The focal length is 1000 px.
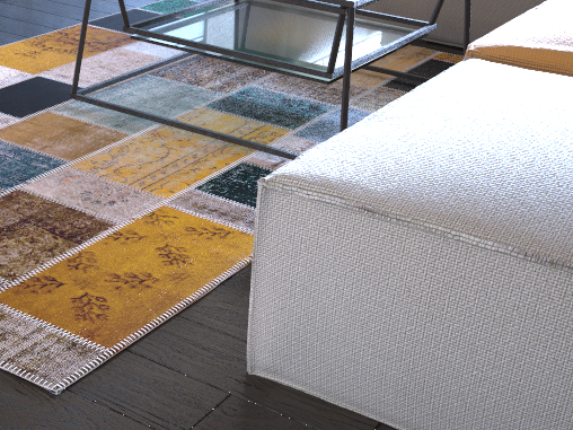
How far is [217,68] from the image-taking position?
3173mm

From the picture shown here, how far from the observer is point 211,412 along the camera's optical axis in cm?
153

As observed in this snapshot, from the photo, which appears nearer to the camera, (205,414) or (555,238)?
(555,238)

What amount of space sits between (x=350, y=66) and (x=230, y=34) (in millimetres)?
571

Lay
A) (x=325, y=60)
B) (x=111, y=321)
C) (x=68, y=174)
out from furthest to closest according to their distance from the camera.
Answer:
(x=325, y=60) > (x=68, y=174) > (x=111, y=321)

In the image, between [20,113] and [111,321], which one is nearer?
[111,321]

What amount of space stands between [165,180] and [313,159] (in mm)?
832

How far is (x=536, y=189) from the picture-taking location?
1.46m

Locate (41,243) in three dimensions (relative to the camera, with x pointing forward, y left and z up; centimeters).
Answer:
(198, 49, -6)

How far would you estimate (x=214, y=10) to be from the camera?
3053mm

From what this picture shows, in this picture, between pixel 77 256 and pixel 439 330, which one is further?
pixel 77 256

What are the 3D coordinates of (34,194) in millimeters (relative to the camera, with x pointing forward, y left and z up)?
(2190, 558, 46)

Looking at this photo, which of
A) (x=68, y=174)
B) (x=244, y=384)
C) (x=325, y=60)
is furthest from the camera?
(x=325, y=60)

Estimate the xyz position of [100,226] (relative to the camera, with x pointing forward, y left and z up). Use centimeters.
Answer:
(207, 39, -2)

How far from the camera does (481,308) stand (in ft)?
4.53

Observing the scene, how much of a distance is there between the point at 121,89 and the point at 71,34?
2.01 feet

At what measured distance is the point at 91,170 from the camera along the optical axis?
234cm

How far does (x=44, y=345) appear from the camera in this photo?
1638 millimetres

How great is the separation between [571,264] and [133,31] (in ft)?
5.52

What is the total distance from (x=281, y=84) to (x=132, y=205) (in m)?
1.02

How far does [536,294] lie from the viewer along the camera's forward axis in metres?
1.34

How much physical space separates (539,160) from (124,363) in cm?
72

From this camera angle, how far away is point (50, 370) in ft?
5.16
